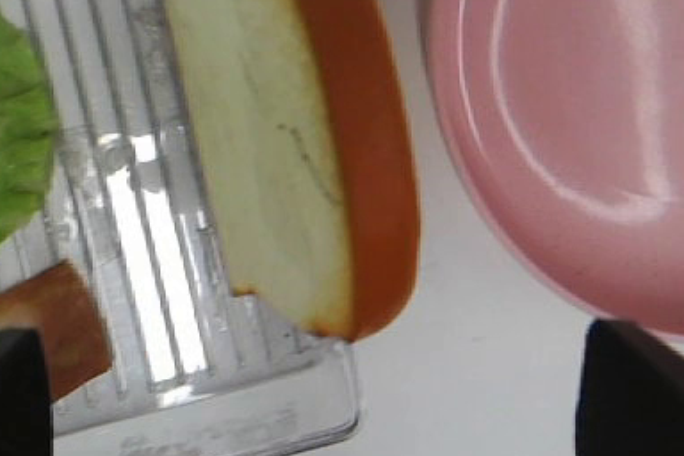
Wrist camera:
| gripper tip distance to the bread at (x=291, y=159) | 3.7 inches |
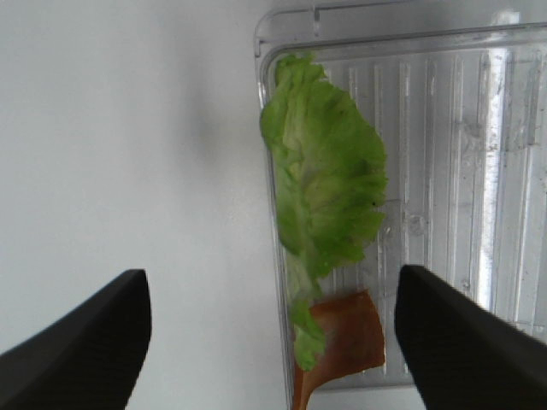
| gripper tip distance to the green lettuce leaf at (x=320, y=179) | 3.0 inches |
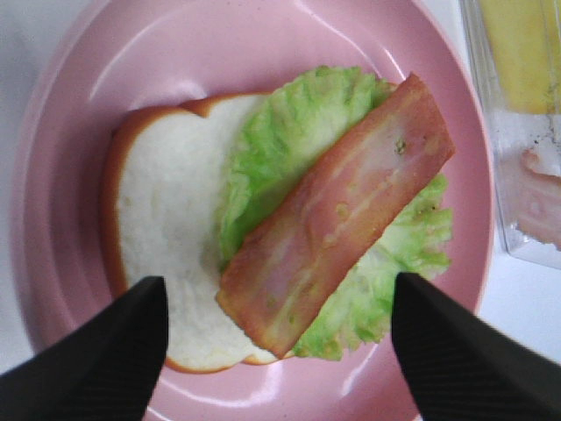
| gripper tip distance to the bacon strip at (x=337, y=223) | 2.1 inches |
